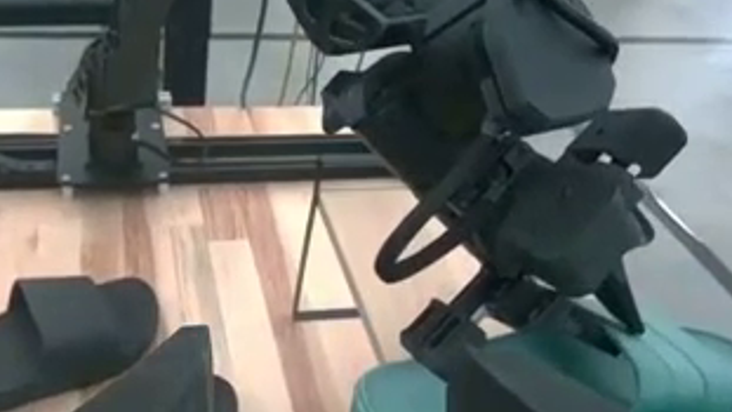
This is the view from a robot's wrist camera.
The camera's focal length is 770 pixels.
the wide strap at <74, 321> est. width = 0.070 m
